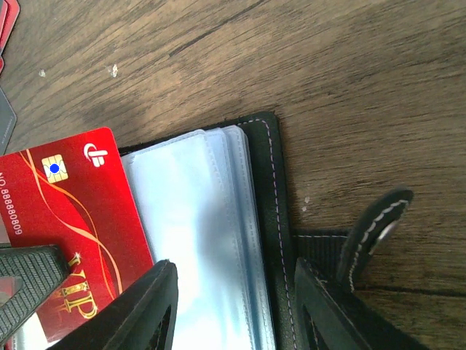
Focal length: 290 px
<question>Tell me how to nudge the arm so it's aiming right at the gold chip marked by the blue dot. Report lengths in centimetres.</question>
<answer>7.6 cm to the left and 2.4 cm up</answer>
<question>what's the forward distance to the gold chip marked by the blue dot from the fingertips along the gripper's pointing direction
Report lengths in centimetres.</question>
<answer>3.5 cm</answer>
